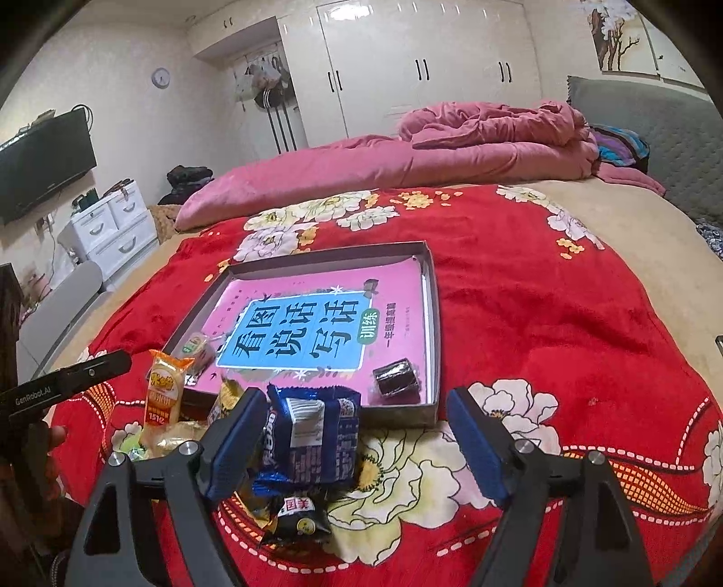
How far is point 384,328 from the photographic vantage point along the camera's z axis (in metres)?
0.273

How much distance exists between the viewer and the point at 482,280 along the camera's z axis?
0.930 ft

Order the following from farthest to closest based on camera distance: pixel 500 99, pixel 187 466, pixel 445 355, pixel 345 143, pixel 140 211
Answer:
pixel 500 99 → pixel 140 211 → pixel 345 143 → pixel 445 355 → pixel 187 466

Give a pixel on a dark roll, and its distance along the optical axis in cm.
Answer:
[397, 377], 19.8 cm

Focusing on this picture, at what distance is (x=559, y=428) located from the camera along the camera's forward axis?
14.8 centimetres

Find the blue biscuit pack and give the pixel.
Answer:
(312, 440)

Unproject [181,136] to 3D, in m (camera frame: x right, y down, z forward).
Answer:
(-1.645, -1.680, 1.784)

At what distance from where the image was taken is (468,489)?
5.49 inches

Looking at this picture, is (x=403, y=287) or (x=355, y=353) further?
(x=403, y=287)

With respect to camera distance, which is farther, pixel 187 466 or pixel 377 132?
pixel 377 132

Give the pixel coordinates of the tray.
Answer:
(432,316)

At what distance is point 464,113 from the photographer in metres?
0.710

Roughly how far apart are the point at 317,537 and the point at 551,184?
898 mm

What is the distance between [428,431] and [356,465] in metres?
0.057

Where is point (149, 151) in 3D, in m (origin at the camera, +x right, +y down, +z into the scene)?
(-1.700, -1.341, 1.468)

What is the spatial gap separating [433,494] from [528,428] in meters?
0.076

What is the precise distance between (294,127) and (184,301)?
10.501 ft

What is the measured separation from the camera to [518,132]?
0.612 m

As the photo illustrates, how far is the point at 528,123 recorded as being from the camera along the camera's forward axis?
587 millimetres

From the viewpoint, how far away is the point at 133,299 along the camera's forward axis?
456 millimetres

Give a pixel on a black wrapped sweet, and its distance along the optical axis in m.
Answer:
(300,519), 0.125 m
